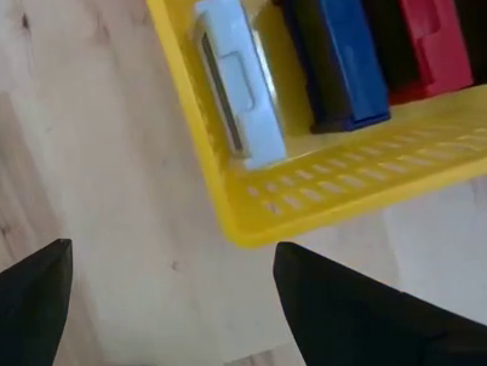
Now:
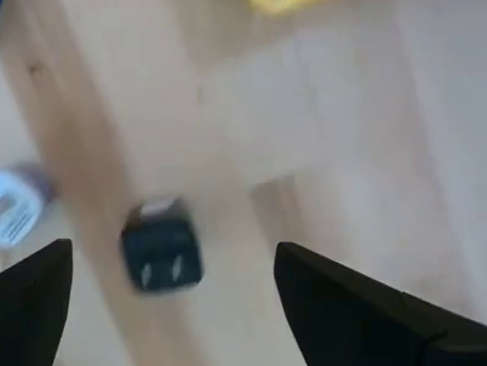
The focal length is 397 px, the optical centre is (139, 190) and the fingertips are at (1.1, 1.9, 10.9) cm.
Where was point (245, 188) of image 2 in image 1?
[222, 361]
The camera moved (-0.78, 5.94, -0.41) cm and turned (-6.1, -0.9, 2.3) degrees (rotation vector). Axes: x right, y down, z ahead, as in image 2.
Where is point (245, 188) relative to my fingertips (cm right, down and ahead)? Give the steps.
In image 1: (222, 361)
Lens distortion: small
Corrected for the turn = (222, 361) rotated by (6.1, 0.9, -2.3) degrees = (231, 310)
Disparity in y = 310 - 188 = 122 px
Pixels from centre = 310 - 190 = 120 px
Depth = (focal length * move down - pixels from centre * move ahead) / disparity = (397 * 5.94 - 120 * (-0.41)) / 122 = (2358.18 - (-49.2)) / 122 = 2407.38 / 122 = 19.7 cm
Right of the camera = (x - centre x) * depth / focal length = (245 - 139) * 19.7 / 397 = 5.3 cm
Down from the camera = (y - centre y) * depth / focal length = (188 - 190) * 19.7 / 397 = -0.1 cm
Offset = (right, down, depth) - fingertips = (5.3, -0.1, 19.7) - (1.1, 1.9, 10.9) = (4.2, -2.0, 8.8) cm
Between the fingers? no
